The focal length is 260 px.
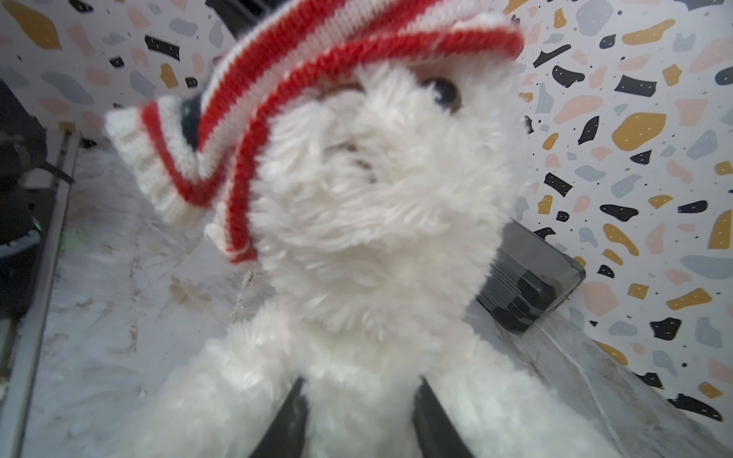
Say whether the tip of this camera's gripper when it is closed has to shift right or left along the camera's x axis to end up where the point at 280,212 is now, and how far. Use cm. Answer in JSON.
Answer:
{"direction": "left", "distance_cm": 2.0}

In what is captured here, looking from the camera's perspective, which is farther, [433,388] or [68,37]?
[68,37]

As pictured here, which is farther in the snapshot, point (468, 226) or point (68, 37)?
point (68, 37)

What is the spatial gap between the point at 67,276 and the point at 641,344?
2.801ft

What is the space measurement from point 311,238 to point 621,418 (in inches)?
21.04

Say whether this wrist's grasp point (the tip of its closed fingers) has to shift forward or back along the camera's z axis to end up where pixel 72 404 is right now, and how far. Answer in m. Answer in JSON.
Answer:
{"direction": "forward", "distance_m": 0.102}

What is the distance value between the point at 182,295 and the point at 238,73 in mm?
304

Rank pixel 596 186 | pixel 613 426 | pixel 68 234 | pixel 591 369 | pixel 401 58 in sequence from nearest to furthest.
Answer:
pixel 401 58
pixel 68 234
pixel 613 426
pixel 591 369
pixel 596 186

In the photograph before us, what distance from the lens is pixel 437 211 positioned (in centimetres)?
6.8

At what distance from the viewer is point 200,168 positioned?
7.8 cm

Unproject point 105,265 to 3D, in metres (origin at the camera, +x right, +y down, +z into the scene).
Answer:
(-0.289, 0.042, 0.293)

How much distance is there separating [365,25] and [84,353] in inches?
12.74

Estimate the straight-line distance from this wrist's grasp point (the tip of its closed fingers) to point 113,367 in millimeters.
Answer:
254

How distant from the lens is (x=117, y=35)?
1.483 feet

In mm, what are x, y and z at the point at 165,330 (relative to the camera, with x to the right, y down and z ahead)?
(-195, 98, 258)

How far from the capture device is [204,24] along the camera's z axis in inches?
20.03

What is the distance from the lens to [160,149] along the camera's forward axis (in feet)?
0.256

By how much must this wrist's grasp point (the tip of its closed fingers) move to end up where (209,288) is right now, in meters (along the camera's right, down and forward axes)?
(-0.182, 0.021, 0.217)

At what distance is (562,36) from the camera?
517 millimetres

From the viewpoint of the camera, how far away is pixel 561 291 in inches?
15.36

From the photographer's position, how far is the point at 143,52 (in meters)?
0.481

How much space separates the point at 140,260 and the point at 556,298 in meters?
0.561

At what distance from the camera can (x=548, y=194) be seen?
0.558 meters

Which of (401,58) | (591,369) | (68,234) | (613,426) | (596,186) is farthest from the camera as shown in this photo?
(596,186)

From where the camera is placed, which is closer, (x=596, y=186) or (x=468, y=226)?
(x=468, y=226)

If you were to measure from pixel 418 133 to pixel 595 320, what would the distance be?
0.667 meters

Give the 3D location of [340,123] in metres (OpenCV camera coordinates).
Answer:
(-0.005, -0.024, 0.065)
